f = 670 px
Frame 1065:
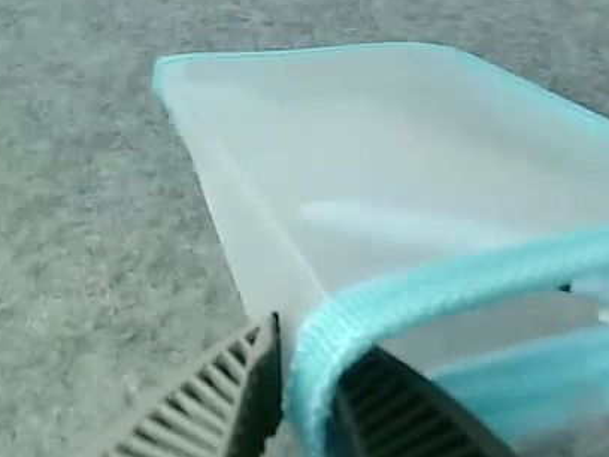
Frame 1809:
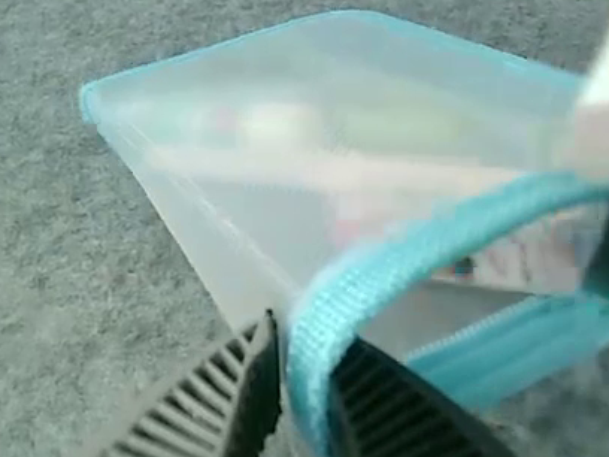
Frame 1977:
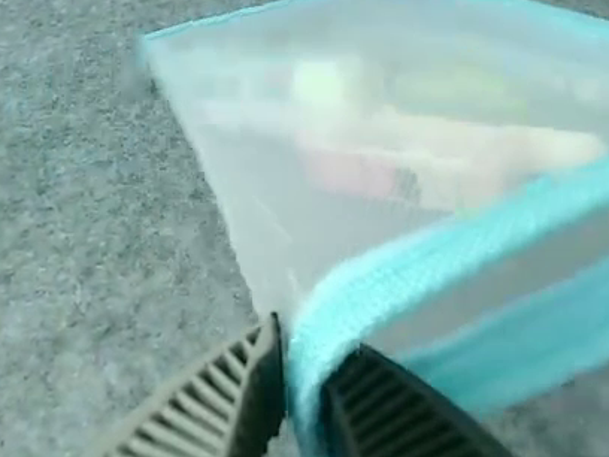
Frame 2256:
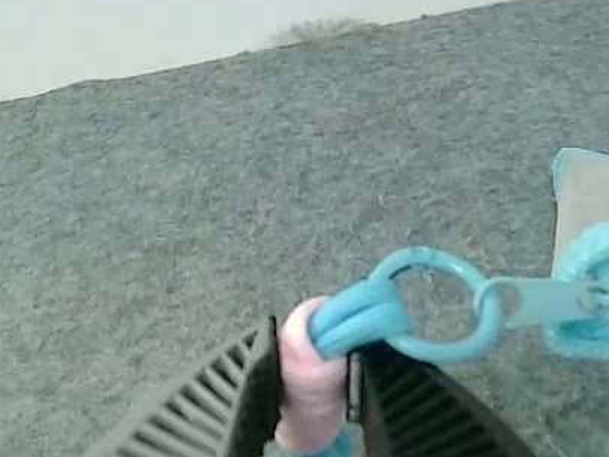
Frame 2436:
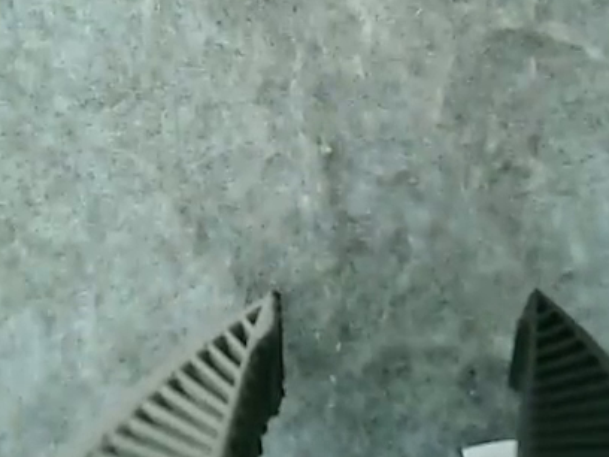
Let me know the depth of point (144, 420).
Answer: 10 cm.
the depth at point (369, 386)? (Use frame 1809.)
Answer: 10 cm.
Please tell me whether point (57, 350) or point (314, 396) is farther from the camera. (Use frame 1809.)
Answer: Point (57, 350).
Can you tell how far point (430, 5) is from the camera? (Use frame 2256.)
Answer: 42 cm.
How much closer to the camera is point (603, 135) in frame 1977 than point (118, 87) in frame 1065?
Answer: 10 cm.
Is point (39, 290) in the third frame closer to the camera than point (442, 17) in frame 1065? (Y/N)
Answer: Y.
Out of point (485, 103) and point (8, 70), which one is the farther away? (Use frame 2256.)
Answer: Point (8, 70).
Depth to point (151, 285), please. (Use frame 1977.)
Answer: 22 cm.
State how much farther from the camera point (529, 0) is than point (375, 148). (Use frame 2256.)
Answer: 6 cm.
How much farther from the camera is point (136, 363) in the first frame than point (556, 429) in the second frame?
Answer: 3 cm.
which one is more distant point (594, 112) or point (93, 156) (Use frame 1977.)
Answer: Point (93, 156).
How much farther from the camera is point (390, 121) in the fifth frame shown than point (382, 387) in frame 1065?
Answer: 4 cm.
